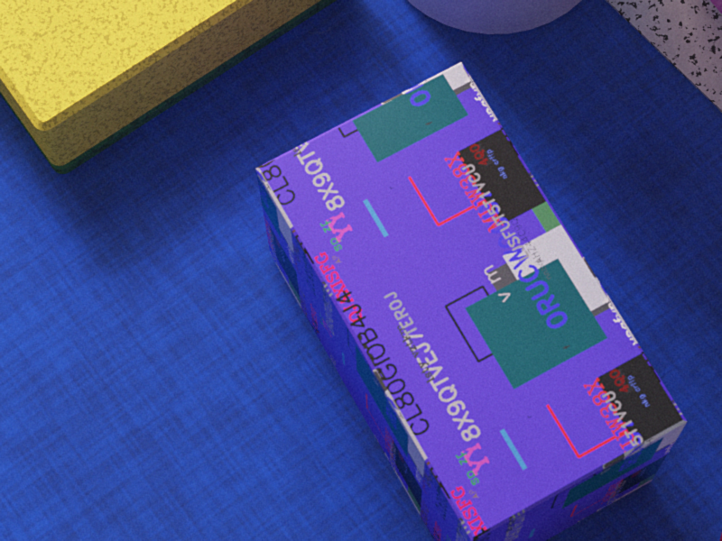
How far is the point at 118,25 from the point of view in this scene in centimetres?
57.4

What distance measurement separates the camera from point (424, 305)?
0.509 m

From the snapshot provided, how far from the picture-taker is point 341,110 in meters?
0.606

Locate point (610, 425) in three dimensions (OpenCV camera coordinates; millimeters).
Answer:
(64, 39, 499)

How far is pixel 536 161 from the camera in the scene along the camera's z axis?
23.60 inches

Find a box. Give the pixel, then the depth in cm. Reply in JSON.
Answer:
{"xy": [465, 318], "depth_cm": 50.8}

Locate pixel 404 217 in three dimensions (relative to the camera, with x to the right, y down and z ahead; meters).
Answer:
(0.012, -0.014, 0.517)

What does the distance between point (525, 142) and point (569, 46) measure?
36 millimetres

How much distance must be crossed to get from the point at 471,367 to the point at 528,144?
4.67 inches

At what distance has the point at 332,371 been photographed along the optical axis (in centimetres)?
57.9

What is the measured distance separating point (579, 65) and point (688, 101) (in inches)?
1.39

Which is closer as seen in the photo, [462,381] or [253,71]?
[462,381]

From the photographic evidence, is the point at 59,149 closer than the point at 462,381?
No

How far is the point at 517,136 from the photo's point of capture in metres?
0.602

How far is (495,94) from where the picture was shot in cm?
60.7

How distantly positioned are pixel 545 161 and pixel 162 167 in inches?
4.62

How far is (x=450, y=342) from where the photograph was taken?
0.506m

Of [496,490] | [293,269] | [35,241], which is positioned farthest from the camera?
[35,241]
